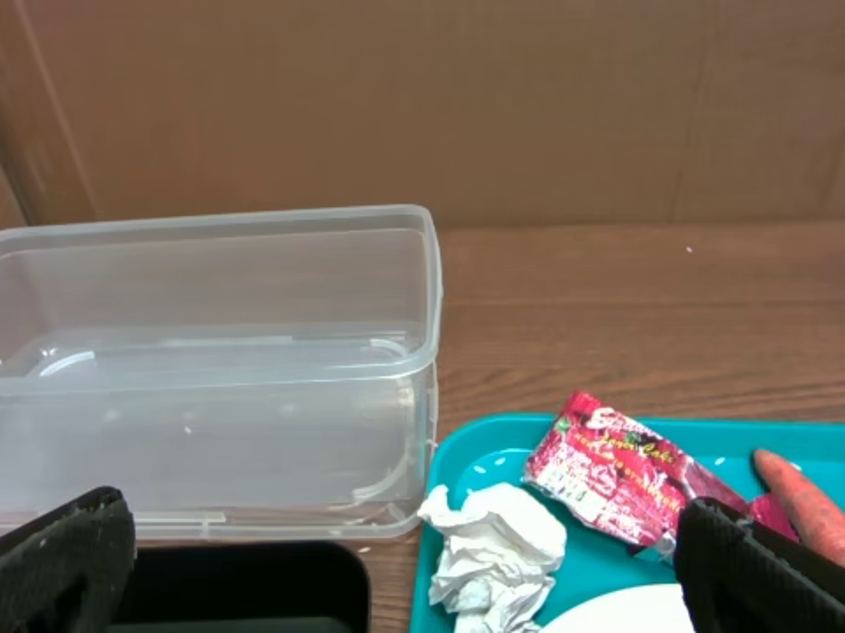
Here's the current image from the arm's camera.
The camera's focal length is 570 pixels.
Input: How far forward until the jaws are level with the crinkled red snack wrapper at x=606, y=465?
Output: About 0.158 meters.
Input: How far forward until the jaws are level with the orange carrot at x=830, y=533?
Output: About 0.111 meters.
Input: How far forward until the jaws are level with the white tissue at x=504, y=535?
Output: About 0.109 meters.
Input: Is the orange carrot at x=830, y=533 located on the left relative to the gripper in this image? Reply YES or NO.
Output: NO.
